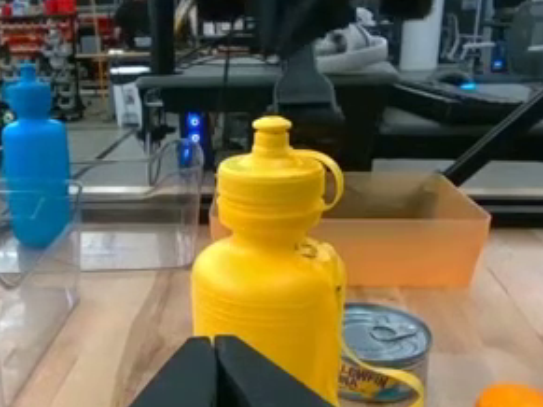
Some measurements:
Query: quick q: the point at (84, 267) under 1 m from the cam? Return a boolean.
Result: true
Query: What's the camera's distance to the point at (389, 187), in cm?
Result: 74.4 cm
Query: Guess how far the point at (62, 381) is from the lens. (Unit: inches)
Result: 16.1 in
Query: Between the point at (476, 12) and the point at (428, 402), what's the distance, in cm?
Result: 464.3 cm
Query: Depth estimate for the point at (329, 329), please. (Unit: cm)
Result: 27.1 cm
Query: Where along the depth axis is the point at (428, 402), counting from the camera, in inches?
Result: 16.2 in
